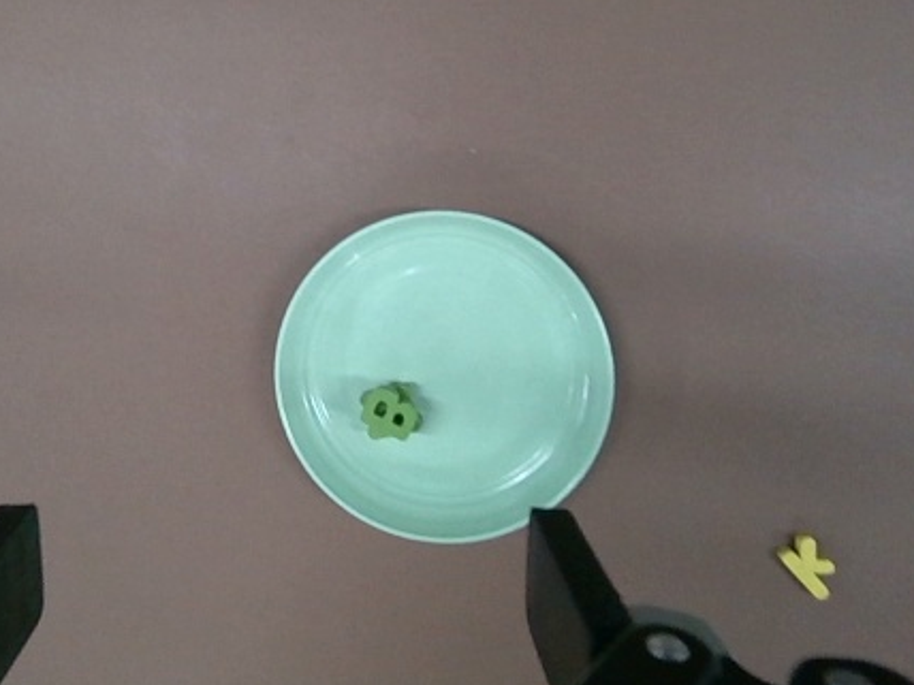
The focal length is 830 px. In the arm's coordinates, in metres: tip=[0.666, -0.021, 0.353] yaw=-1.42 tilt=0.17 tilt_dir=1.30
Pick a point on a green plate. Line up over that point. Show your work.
Green plate: pixel (449, 306)
Where the gripper would land: (408, 330)
Offset right in the image ~ 0.025 m
Offset up in the image ~ 0.014 m
Image right, in the arm's axes = (cos(yaw), sin(yaw)) = (cos(-1.42), sin(-1.42)) = (0.150, -0.989)
Image up, in the arm's axes = (-sin(yaw), cos(yaw)) = (0.989, 0.150)
Move = offset right * image right + offset up * image up = 0.025 * (0.150, -0.989) + 0.014 * (0.989, 0.150) = (0.018, -0.023) m
Goal = tip + move = (0.666, -0.021) + (0.018, -0.023) = (0.684, -0.044) m
Length of the move = sqrt(0.018**2 + (-0.023)**2) = 0.029 m
Lined up already (within 0.02 m)? 0.029 >= 0.02, so no
